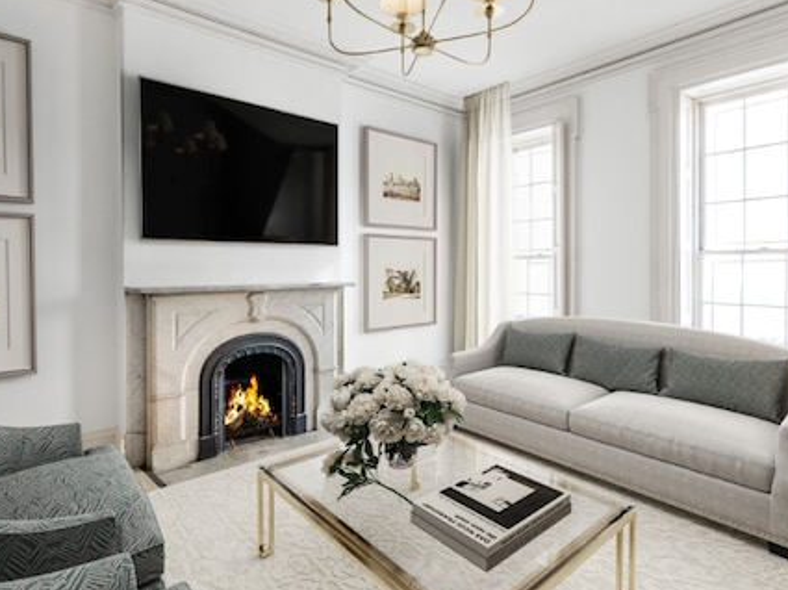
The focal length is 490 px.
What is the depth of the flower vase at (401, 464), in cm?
197.5
